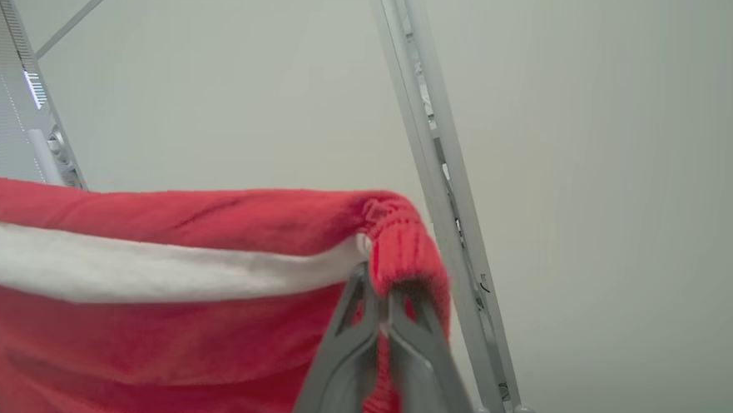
* **dist the grey upright post at (431,154) to pixel (710,65) (mm):** 376
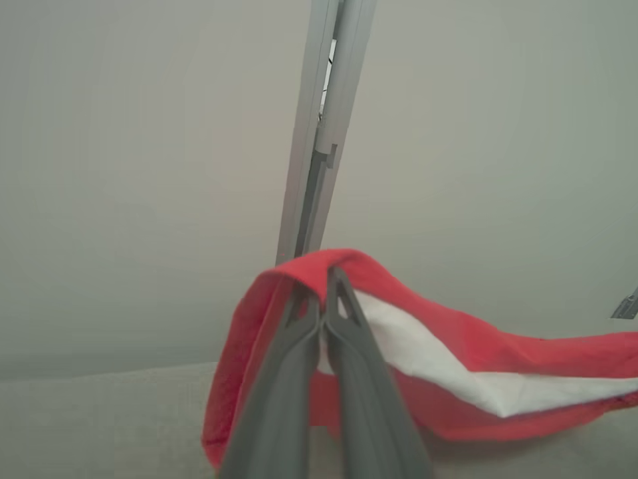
* **dist pixel (534,207) to the grey metal post at (319,133) (mm):** 464
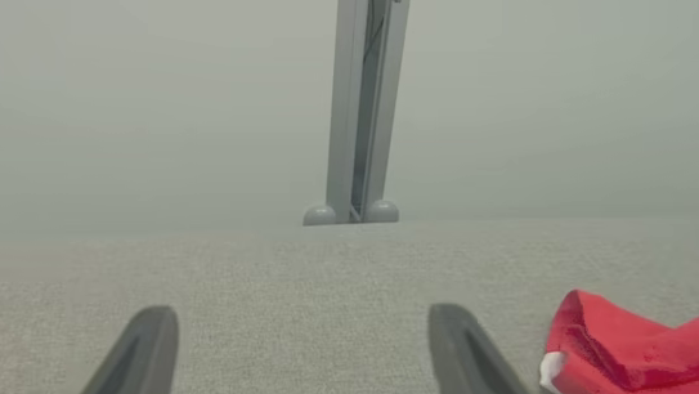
* **dist pixel (322,164) to pixel (256,390) (mm):** 468
